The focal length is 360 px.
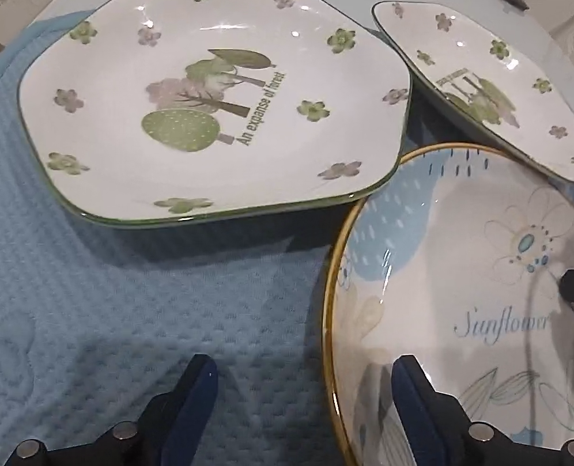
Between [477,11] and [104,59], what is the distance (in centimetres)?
49.3

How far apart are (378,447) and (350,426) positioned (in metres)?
0.02

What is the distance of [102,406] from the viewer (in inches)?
3.96

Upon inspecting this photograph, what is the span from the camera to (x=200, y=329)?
120mm

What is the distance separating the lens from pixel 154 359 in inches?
4.42

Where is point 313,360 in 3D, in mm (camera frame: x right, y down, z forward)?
(10, 46, 123)

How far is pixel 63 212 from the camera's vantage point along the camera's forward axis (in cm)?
12.9

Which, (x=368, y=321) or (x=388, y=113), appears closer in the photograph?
(x=368, y=321)

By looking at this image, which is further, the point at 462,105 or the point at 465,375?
the point at 462,105

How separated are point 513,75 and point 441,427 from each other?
12.03 inches

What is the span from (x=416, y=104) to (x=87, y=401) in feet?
0.76

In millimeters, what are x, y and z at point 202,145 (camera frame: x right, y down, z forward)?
(-38, -40, 154)

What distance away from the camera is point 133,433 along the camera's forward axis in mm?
69

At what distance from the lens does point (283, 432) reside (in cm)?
10.9

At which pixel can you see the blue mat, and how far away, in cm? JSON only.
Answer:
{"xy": [76, 290], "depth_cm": 11.7}

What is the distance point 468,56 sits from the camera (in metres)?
0.25

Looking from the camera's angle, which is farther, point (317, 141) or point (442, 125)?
point (442, 125)

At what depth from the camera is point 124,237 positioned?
0.13 meters
